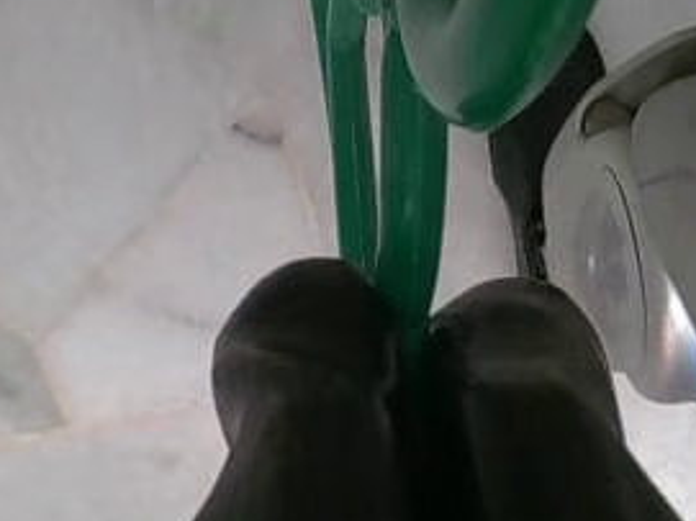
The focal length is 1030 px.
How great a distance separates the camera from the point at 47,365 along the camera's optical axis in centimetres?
65.8

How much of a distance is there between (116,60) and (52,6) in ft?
0.157

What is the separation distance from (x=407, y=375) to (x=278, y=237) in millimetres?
538

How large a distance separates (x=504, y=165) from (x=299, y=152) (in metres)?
0.118

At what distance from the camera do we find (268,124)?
607 mm

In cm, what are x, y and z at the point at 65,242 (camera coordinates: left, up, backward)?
(17.4, 1.0, -63.7)

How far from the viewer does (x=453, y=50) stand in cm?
7.4

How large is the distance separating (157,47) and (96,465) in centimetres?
27.1

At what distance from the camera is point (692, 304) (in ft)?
0.692

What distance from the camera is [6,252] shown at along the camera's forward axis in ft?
2.107

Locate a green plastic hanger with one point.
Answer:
[386,57]

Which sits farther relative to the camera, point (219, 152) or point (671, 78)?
point (219, 152)

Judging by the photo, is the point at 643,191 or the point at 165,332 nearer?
the point at 643,191

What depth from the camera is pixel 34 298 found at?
2.126ft

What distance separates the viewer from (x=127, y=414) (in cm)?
66.1

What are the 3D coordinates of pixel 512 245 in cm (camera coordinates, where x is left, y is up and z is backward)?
(-9.6, 0.8, -61.6)

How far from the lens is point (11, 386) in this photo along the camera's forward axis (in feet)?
2.174
